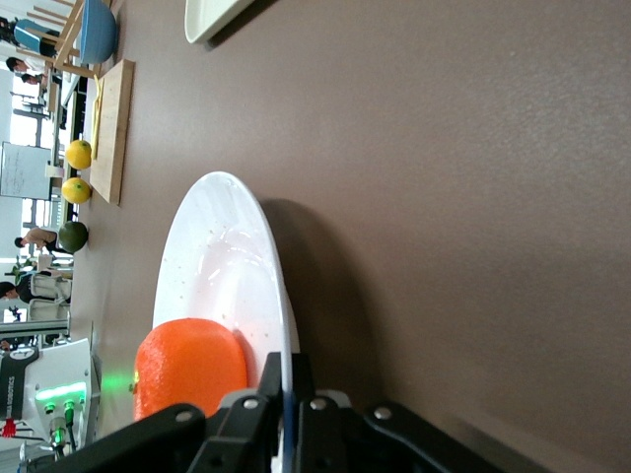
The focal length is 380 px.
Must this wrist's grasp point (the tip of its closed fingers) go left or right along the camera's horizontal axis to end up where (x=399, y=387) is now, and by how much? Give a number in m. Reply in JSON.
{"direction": "right", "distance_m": 0.042}

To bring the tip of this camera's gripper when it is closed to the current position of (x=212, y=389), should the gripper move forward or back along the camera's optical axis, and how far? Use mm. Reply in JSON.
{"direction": "forward", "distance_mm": 39}

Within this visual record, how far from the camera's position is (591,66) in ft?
0.330

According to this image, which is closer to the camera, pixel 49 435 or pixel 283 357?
pixel 283 357

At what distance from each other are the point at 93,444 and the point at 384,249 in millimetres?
114

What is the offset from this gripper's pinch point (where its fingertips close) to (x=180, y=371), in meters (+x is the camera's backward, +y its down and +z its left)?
(-0.036, 0.010, 0.061)

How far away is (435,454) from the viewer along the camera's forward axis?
95 mm

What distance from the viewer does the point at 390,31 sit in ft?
0.525

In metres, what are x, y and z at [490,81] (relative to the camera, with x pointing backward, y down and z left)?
(-0.123, -0.051, -0.056)

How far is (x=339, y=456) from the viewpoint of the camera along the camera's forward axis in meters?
0.089

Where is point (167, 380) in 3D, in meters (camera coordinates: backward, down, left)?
(-0.195, 0.074, 0.078)

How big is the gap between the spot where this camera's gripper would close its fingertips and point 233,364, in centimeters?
6.5

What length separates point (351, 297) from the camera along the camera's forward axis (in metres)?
0.169

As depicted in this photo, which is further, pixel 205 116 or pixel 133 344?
pixel 133 344

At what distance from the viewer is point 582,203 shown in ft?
0.329

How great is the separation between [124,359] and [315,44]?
1.746 ft

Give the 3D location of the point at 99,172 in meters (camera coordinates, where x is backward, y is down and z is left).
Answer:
(-0.774, -0.133, 0.447)

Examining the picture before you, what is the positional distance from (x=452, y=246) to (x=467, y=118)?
0.044 m

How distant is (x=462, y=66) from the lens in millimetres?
131

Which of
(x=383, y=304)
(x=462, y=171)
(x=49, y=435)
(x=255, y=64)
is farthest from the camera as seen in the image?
(x=49, y=435)

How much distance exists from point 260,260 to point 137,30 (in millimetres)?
599

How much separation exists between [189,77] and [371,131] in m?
0.284

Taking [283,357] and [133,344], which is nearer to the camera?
[283,357]

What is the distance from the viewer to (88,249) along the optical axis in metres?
1.010

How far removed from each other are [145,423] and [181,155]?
0.321m

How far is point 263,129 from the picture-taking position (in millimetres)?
246

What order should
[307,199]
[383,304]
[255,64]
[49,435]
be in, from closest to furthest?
[383,304], [307,199], [255,64], [49,435]
